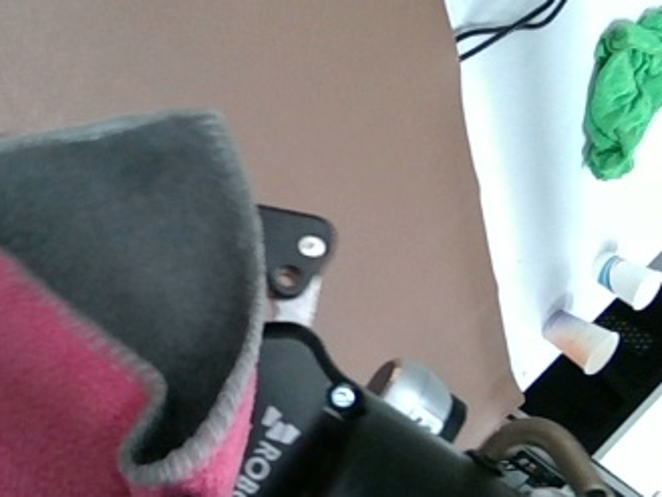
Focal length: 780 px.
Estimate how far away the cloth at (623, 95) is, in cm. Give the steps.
True size ≈ 21.2 cm
Edge pixels: (594, 172), (656, 8)
Size in the image = √((656 - 594)² + (172 - 8)²) = 175 px
Distance from the camera = focal length × true size / size in the image = 780 × 21.2 / 175 = 94.5 cm
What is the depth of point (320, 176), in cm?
72.6
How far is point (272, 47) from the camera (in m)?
0.619
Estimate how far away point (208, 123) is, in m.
0.185
